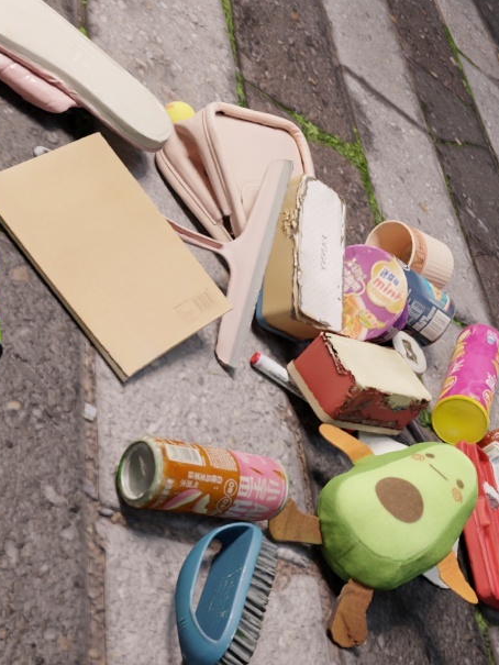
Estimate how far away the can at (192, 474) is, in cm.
84.2
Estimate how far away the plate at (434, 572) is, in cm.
109.9
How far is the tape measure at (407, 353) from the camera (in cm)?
125.4
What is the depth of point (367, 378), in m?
1.05
